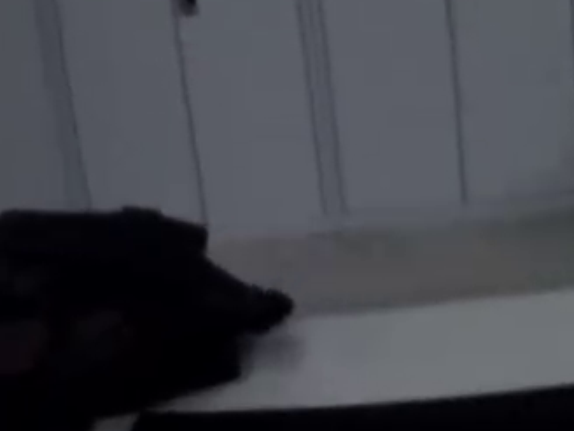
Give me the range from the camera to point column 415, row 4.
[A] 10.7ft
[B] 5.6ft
A
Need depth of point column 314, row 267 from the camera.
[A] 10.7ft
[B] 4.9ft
A
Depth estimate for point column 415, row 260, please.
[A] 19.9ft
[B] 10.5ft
B
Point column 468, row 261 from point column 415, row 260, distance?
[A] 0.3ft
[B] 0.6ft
B
